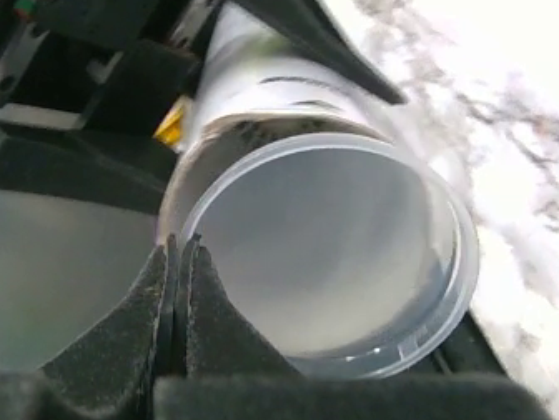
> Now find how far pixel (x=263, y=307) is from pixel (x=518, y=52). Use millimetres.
The distance is about 299 millimetres.
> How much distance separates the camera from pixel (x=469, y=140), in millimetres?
Approximately 414 millimetres.
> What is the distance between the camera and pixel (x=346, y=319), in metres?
Pixel (x=346, y=319) sits about 0.175 metres away.
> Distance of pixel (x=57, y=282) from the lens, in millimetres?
About 677 millimetres from the camera.
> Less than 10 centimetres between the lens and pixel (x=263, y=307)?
No.
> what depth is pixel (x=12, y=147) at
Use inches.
Roughly 7.4 inches from the viewpoint.
